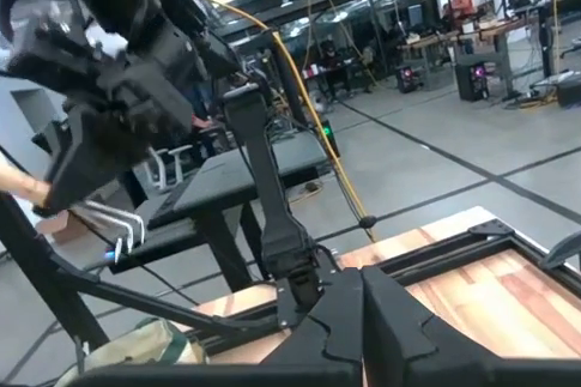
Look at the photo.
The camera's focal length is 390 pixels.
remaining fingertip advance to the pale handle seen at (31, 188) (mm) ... 172
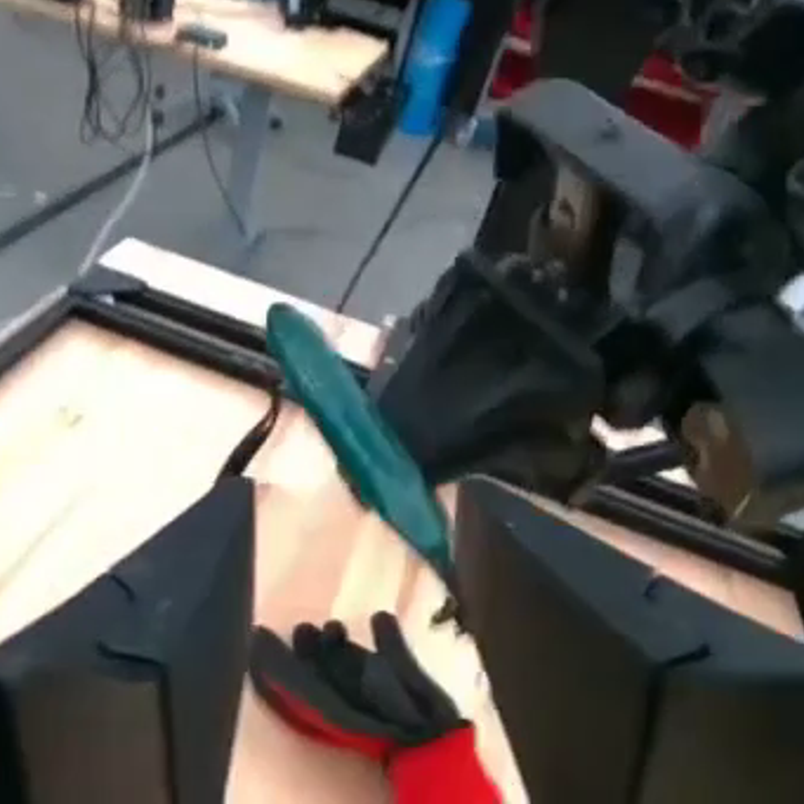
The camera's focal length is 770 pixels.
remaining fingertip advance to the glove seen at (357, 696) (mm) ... 272
